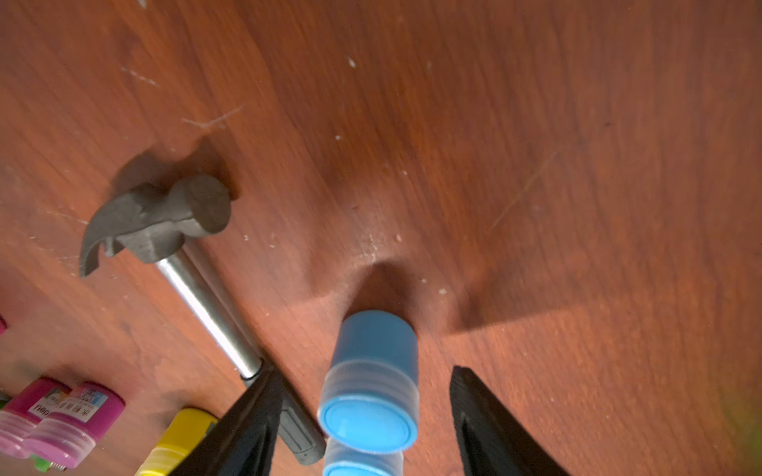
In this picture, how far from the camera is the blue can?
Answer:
About 8 centimetres
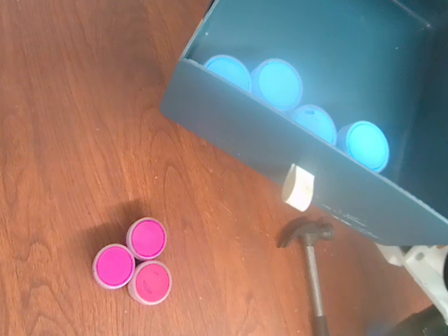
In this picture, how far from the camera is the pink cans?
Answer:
About 30 centimetres
